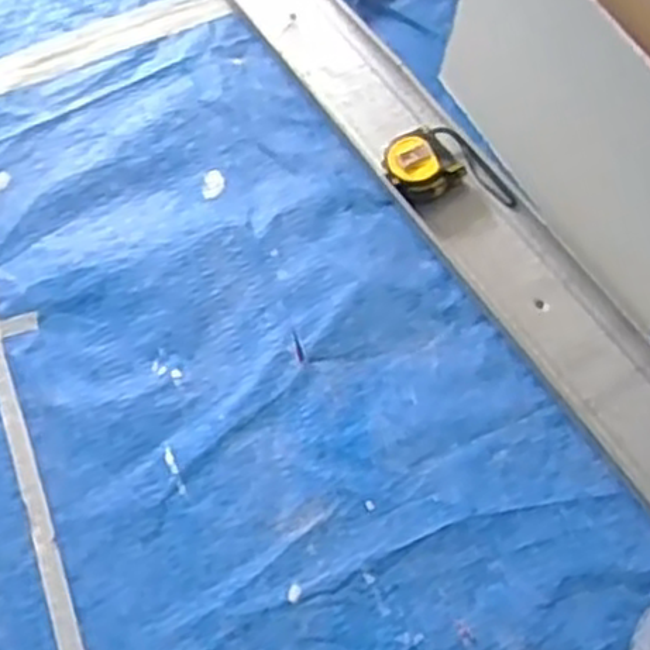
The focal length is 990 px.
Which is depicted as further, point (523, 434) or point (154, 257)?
point (154, 257)

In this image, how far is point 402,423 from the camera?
2.898 feet

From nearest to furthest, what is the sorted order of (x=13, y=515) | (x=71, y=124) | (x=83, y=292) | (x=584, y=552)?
(x=584, y=552) → (x=13, y=515) → (x=83, y=292) → (x=71, y=124)

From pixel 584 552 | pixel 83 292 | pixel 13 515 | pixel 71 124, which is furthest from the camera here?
pixel 71 124

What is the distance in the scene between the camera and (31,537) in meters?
0.886

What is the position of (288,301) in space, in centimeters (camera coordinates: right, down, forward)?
(-3.3, -2.4, 95.5)

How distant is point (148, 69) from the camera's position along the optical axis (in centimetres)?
113.1

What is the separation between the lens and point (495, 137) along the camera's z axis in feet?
3.254

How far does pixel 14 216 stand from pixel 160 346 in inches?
9.23

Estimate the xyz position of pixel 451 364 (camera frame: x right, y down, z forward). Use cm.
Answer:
(11.9, 3.6, 91.3)

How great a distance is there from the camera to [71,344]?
972 millimetres

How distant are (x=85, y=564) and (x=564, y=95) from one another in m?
0.586

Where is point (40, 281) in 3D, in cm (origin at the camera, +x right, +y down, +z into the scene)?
(-27.8, -4.5, 100.8)

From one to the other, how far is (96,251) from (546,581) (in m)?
0.543

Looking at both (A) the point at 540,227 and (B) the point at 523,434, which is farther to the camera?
(A) the point at 540,227

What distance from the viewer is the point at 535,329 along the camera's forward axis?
91.6 cm

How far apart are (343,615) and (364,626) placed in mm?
19

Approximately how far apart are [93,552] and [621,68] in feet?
1.986

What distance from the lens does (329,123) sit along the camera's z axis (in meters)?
1.042

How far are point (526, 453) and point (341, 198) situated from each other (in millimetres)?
327

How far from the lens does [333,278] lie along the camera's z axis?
3.136 ft

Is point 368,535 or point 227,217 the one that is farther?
point 227,217

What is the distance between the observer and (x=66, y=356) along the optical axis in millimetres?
967
